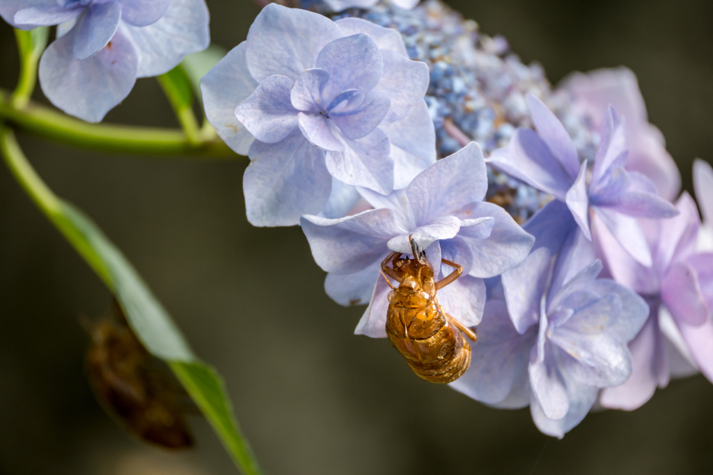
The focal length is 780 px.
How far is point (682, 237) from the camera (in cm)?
18.7
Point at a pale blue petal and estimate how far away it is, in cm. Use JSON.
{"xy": [229, 97], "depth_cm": 15.5}
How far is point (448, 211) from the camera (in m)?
0.150
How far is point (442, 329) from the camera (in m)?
0.149
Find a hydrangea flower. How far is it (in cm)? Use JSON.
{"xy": [434, 232], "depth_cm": 14.2}
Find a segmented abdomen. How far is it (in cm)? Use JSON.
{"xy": [428, 343], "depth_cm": 14.8}
